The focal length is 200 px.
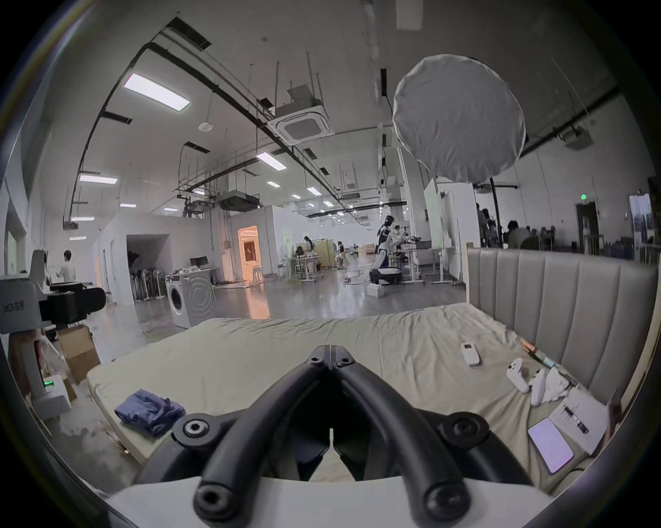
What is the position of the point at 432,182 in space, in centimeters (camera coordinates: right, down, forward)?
(216.4, -173.7, 355.4)

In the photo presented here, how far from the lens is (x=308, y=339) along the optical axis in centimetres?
94.0

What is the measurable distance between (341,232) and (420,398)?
7.52 metres

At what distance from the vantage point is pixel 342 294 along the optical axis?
393.9 cm

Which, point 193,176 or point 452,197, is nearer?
point 452,197

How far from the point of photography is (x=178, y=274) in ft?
7.42

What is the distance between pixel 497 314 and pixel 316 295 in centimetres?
359.8

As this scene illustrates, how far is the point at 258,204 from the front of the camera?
7581mm

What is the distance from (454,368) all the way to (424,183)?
20.367ft

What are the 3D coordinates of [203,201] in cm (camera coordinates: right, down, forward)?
(-511.9, -250.6, 654.1)

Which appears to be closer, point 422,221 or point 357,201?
point 422,221

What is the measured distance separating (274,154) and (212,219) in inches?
172.90

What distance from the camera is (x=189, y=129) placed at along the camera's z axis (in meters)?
3.98

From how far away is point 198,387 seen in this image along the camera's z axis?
51.6 cm

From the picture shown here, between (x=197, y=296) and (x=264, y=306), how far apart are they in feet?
4.66

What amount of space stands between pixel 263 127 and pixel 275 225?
4.38 m

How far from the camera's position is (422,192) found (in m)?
5.41

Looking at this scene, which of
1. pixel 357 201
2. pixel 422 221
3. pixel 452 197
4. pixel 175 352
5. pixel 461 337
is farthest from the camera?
pixel 357 201

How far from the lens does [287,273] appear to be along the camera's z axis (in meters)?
7.07

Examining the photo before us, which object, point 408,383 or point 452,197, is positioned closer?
point 408,383

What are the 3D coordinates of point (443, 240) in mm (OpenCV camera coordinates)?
(2230, -475, 3430)

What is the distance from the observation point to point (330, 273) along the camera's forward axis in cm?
689.1

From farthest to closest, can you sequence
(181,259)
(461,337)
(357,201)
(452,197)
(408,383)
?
(357,201) → (181,259) → (452,197) → (461,337) → (408,383)
